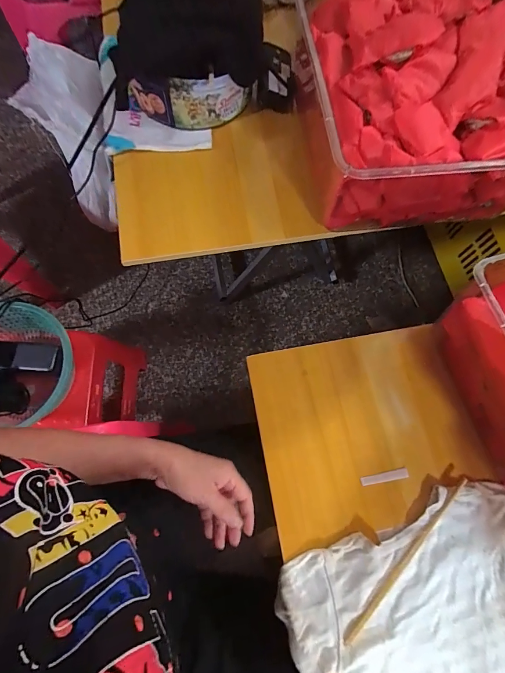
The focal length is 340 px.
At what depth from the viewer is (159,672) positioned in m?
0.21

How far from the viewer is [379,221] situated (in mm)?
446

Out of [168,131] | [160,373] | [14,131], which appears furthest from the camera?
[14,131]

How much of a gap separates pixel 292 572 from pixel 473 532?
22.0 cm

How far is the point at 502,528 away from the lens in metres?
0.40

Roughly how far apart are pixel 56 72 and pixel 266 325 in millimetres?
790

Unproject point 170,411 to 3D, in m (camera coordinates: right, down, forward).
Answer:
(-0.226, 0.205, 0.934)

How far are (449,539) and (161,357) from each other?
77.8cm

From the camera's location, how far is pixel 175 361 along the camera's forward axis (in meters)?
0.97

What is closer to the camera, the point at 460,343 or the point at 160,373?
the point at 460,343

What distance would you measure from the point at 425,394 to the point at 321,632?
30.2 centimetres

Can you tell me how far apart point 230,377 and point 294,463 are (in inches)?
20.89

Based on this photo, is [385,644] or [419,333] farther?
[419,333]

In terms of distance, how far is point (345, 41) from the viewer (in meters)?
0.39

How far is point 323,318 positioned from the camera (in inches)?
40.49

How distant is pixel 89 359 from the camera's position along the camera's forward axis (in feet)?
2.34

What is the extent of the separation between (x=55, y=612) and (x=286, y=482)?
27.9 cm

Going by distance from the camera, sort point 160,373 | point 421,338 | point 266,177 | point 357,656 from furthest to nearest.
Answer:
1. point 160,373
2. point 266,177
3. point 421,338
4. point 357,656

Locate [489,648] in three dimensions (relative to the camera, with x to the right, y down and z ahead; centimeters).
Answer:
(25.9, 34.2, 37.1)

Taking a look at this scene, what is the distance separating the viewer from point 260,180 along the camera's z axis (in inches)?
23.18

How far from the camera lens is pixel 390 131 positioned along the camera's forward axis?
0.37 meters

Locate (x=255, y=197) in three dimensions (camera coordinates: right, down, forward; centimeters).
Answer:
(0.5, -25.6, 62.3)
